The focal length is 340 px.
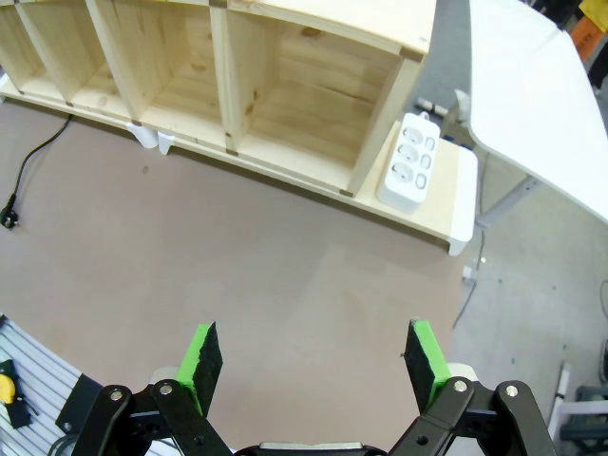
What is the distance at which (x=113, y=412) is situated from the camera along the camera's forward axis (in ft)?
0.255

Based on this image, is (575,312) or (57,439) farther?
(575,312)

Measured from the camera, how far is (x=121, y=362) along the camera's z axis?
1.448 ft

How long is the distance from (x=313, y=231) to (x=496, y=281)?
1.444 m

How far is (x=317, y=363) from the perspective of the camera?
48.0cm

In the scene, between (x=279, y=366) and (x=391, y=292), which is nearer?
(x=279, y=366)

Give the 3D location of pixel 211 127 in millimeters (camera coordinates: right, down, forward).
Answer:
(-153, -176, 533)

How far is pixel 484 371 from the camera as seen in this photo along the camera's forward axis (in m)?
1.393

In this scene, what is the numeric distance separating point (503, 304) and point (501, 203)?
802mm

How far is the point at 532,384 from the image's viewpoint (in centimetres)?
138.7

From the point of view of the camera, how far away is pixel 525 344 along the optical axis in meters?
1.469

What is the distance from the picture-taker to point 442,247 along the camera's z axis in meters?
0.573

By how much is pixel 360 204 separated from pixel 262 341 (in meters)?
0.255

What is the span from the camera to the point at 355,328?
0.506m

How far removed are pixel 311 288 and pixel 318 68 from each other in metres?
0.363

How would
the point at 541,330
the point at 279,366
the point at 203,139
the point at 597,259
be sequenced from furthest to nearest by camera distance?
the point at 597,259, the point at 541,330, the point at 203,139, the point at 279,366

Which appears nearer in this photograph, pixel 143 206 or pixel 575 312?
pixel 143 206

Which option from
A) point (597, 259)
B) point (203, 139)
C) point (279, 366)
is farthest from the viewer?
point (597, 259)

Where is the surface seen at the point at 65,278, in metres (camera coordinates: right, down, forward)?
(-0.398, 0.073, 0.473)

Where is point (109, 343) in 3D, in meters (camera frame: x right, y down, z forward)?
(-0.296, 0.165, 0.449)

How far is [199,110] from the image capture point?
1.775 feet

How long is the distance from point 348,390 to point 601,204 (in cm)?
86.7

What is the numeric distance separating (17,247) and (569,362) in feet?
7.790
